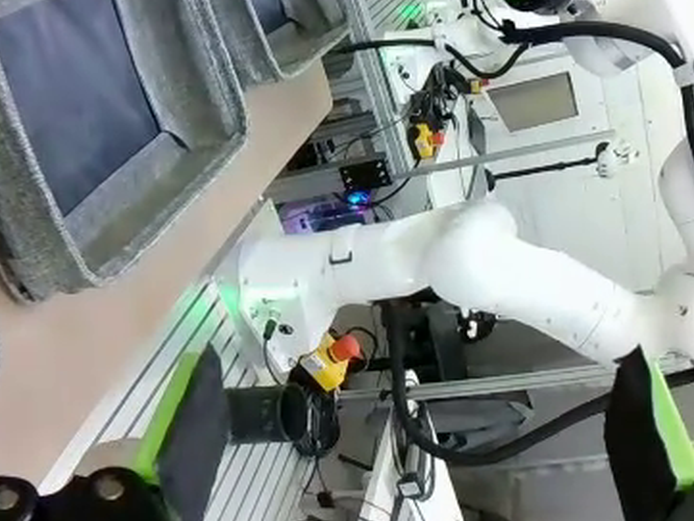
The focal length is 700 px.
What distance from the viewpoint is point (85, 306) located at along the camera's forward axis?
0.518m

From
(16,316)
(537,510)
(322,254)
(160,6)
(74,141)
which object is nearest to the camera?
(16,316)

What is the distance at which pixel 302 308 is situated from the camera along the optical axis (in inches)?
39.29

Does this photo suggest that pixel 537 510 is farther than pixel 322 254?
Yes

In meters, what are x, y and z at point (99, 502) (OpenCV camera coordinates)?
(-0.038, 0.037, 0.099)

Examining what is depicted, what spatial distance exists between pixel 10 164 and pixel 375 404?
1.041 m

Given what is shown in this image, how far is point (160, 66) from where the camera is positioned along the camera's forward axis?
617 mm

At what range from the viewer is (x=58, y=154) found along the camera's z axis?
50.1 centimetres

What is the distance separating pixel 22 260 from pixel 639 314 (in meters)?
0.748

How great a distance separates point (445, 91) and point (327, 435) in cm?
160.3

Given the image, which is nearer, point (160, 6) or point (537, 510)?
point (160, 6)

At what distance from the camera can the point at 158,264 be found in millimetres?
614

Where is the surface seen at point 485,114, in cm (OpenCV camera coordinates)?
(62.6, -65.7, 307.0)

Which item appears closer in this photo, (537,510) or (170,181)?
(170,181)

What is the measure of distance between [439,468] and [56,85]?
4.130 feet

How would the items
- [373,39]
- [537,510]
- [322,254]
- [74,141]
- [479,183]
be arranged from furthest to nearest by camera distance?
[537,510], [479,183], [373,39], [322,254], [74,141]

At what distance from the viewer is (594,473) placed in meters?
3.105

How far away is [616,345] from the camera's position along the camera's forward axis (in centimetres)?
87.8

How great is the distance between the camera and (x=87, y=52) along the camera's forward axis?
53.7 centimetres

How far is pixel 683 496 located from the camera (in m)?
0.093

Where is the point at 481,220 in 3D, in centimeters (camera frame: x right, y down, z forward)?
(17.6, -5.2, 90.1)

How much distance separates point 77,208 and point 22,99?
9.6cm

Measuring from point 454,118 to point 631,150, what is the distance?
1.219 m
